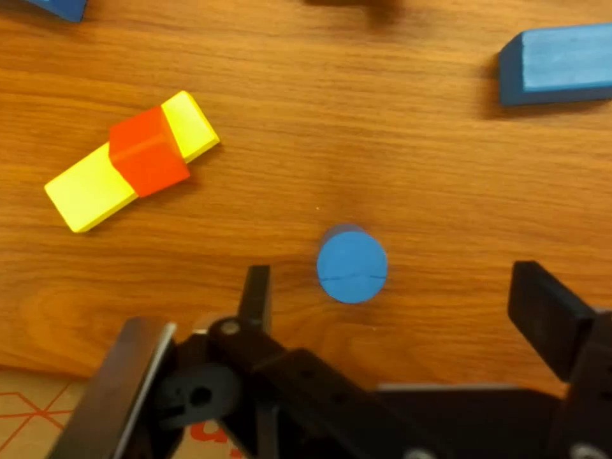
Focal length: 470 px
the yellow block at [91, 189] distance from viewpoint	0.245 metres.
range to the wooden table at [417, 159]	0.249 metres.
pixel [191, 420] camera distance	0.115 metres.
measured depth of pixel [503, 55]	0.235 metres.
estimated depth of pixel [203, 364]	0.111 metres.
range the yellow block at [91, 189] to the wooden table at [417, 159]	0.171 metres.
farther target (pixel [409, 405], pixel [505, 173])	Pixel [505, 173].
